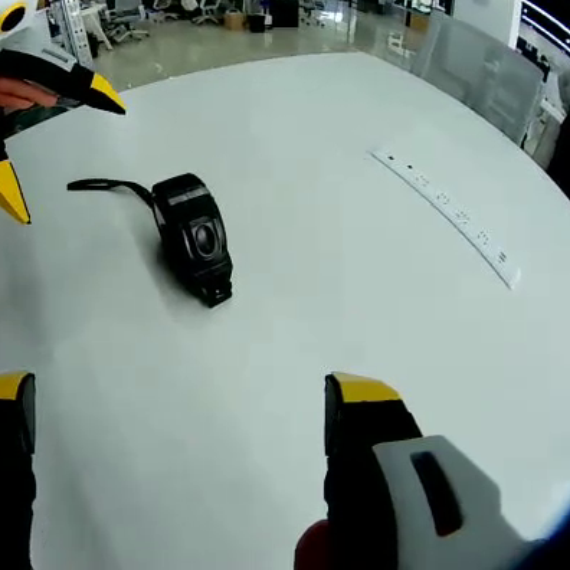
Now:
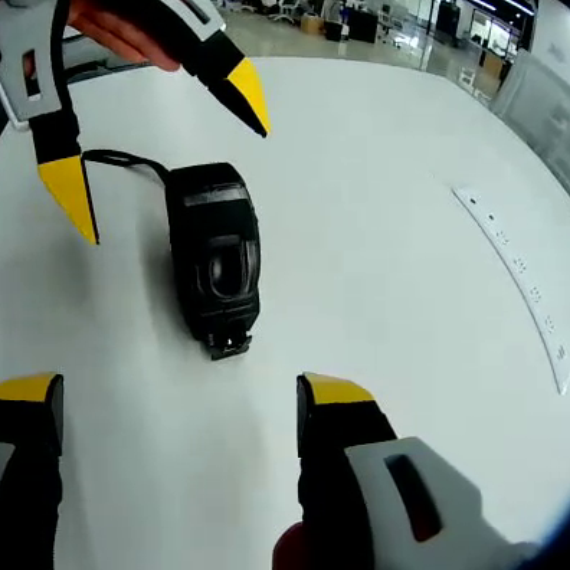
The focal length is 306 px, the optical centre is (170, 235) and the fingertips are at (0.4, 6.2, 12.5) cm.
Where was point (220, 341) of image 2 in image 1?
[212, 292]
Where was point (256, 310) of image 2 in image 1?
[230, 264]
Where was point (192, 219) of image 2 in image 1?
[175, 212]
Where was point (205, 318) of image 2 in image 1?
[197, 277]
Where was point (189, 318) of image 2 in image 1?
[185, 283]
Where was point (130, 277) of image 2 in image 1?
[134, 265]
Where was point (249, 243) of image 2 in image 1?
[216, 220]
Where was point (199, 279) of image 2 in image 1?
[188, 246]
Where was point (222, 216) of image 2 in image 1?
[195, 206]
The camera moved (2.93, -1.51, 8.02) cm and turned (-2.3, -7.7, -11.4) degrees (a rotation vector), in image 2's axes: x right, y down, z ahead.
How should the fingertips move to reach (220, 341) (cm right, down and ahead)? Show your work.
Same point in image 1: (212, 292)
Lens distortion: too large to triangulate
Estimated depth ≈ 16.6 cm
Right of the camera ≈ 2.9 cm
Down from the camera ≈ 6.1 cm
From the fingertips = (right, down, depth) - fingertips = (2.9, 6.1, 16.6) - (0.4, 6.2, 12.5) = (2.5, -0.1, 4.1) cm
Would closing now pinch that exact spot? no
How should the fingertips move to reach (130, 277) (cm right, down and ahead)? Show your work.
Same point in image 1: (134, 265)
Lens distortion: small
Corrected for the turn = (134, 265) rotated by (2.3, 7.7, 11.4) degrees = (171, 249)
Shift in x = 171 - 130 = 41 px
Pixels from centre = 171 - 170 = 1 px
Depth = (focal length · move right - pixels from centre · move ahead) / shift = (306 · 2.93 - 1 · 8.02) / 41 = (896.58 - 8.02) / 41 = 888.56 / 41 = 21.7 cm
Right of the camera = (x - centre x) · depth / focal length = (130 - 170) · 21.7 / 306 = -2.8 cm
Down from the camera = (y - centre y) · depth / focal length = (277 - 235) · 21.7 / 306 = 3.0 cm
From the fingertips = (right, down, depth) - fingertips = (-2.8, 3.0, 21.7) - (0.4, 6.2, 12.5) = (-3.2, -3.2, 9.2) cm
Would closing now pinch that exact spot? no
